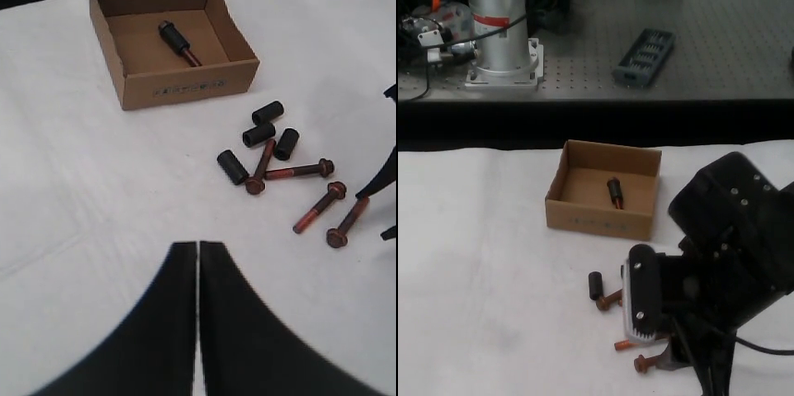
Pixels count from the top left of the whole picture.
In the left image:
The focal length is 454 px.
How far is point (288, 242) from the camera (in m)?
0.426
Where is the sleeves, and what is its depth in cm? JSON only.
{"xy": [267, 112], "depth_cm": 48.6}
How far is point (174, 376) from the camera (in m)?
0.062
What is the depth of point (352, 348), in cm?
38.4
